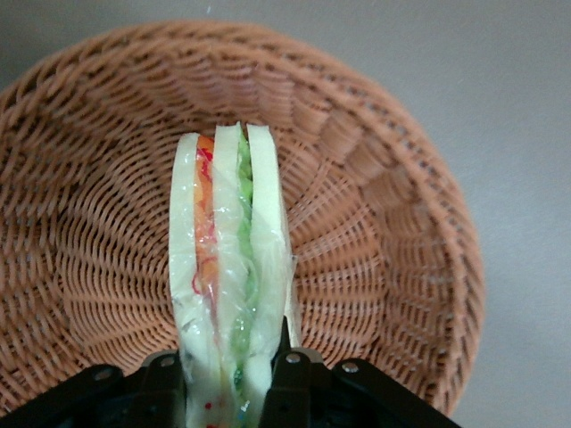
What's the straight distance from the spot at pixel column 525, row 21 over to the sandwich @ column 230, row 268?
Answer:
around 21.5 cm
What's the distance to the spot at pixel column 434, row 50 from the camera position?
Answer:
around 20.2 cm
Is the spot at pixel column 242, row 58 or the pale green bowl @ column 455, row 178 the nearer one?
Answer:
can't see any pale green bowl
